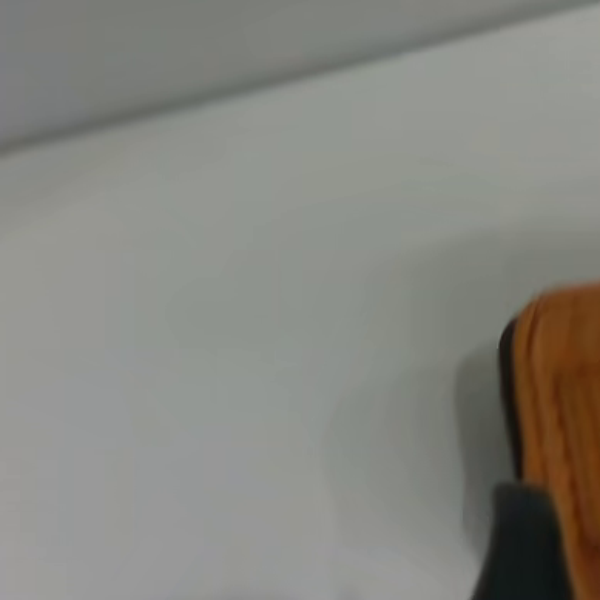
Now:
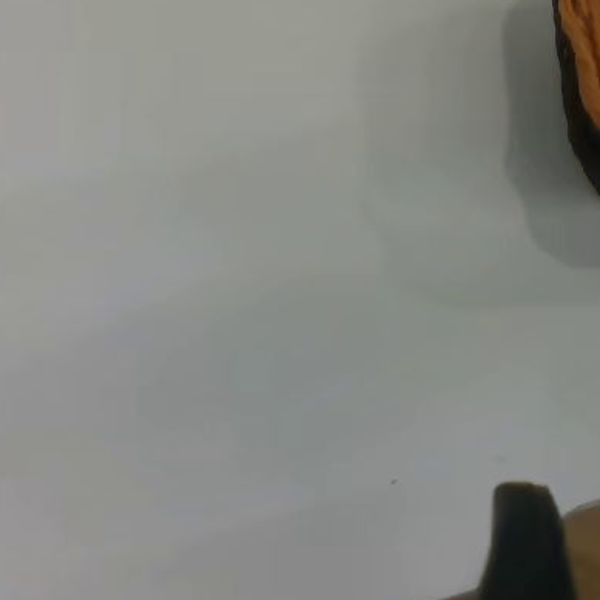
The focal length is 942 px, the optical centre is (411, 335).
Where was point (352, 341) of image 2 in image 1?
out of view
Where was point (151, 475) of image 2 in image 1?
out of view
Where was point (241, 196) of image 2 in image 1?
[212, 581]
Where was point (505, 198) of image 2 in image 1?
[457, 565]
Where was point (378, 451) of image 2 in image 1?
out of view
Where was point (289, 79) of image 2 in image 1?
[251, 450]
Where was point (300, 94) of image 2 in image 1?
[262, 466]
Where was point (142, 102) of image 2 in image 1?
[110, 485]
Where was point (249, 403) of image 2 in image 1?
out of view
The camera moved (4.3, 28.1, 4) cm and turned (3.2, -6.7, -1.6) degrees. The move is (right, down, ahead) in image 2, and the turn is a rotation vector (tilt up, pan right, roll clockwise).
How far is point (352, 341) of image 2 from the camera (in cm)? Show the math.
Same point in image 1: out of view, so can't triangulate
Estimated depth: about 55.3 cm
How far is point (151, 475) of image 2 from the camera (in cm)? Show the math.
Same point in image 1: out of view, so can't triangulate
Estimated depth: about 52.4 cm
